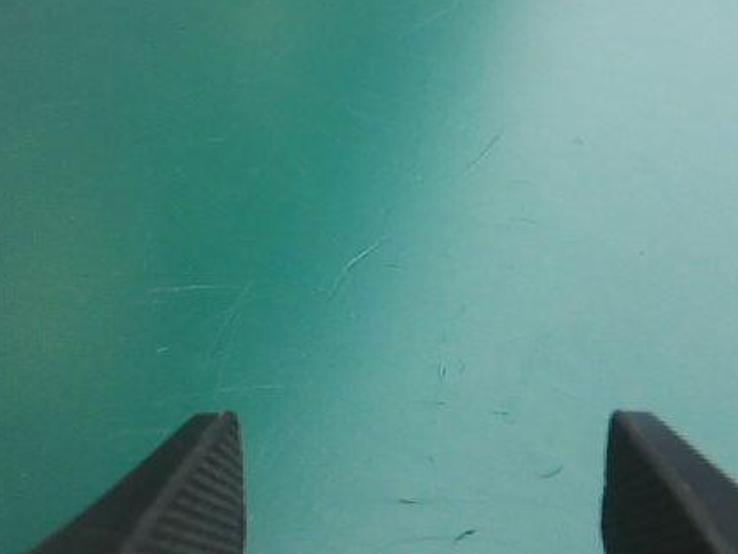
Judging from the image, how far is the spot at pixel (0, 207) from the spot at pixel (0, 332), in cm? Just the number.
5.9

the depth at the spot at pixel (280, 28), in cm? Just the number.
40.5

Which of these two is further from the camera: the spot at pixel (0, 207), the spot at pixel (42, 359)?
spot at pixel (0, 207)

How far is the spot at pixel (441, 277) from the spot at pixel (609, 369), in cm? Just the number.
6.6

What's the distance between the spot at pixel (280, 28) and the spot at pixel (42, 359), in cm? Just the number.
19.9

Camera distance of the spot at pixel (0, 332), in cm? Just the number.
28.7

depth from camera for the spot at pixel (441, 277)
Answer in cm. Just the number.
30.9

